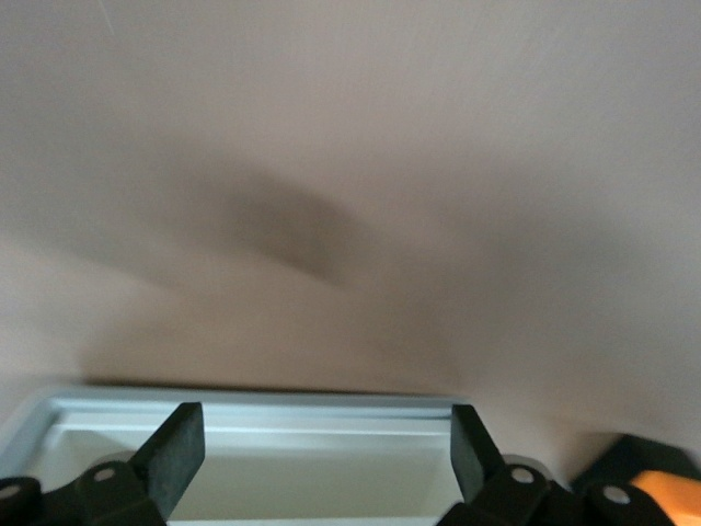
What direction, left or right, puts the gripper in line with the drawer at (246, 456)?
Left
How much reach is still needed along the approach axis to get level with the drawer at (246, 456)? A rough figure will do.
11 centimetres
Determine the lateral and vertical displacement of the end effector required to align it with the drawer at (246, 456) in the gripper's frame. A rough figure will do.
Left by 6 centimetres / down by 7 centimetres
